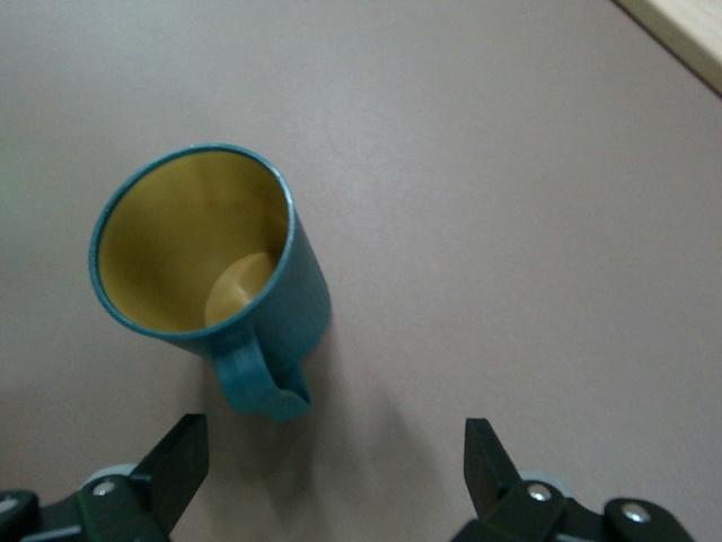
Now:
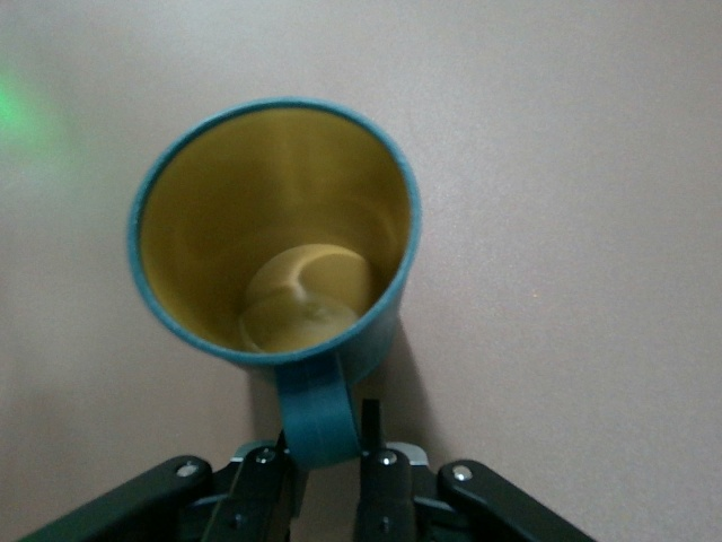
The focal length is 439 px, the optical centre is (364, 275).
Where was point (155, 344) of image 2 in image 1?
[116, 338]
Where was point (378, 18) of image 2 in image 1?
[293, 40]
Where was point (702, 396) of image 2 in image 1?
[554, 327]
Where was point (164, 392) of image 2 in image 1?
[129, 377]
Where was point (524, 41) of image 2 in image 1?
[415, 61]
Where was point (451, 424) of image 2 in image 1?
[377, 370]
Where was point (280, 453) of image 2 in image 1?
on the gripper
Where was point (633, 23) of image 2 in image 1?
[497, 47]
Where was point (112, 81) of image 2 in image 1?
[38, 98]
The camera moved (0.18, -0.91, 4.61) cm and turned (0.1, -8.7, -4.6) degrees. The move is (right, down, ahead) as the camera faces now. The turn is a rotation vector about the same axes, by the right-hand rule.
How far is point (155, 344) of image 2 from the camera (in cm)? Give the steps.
Same point in image 1: (116, 338)
Lens distortion: small
Corrected for the turn = (116, 338) rotated by (-0.1, 8.7, 4.6) degrees = (194, 318)
Disparity in x = 194 - 155 = 39 px
Pixels from centre = 194 - 364 = -170 px
Depth = (focal length · move right - pixels from centre · move ahead) / disparity = (439 · 0.18 - (-170) · 4.61) / 39 = (79.02 - (-783.7)) / 39 = 862.72 / 39 = 22.1 cm
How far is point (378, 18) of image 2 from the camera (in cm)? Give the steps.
Same point in image 1: (293, 40)
Lens distortion: small
Corrected for the turn = (293, 40) rotated by (-0.1, 8.7, 4.6) degrees = (379, 41)
Disparity in y = 41 - 18 = 23 px
Pixels from centre = 41 - 275 = -234 px
Depth = (focal length · move down - pixels from centre · move ahead) / disparity = (439 · (-0.91) - (-234) · 4.61) / 23 = (-399.49 - (-1078.74)) / 23 = 679.25 / 23 = 29.5 cm
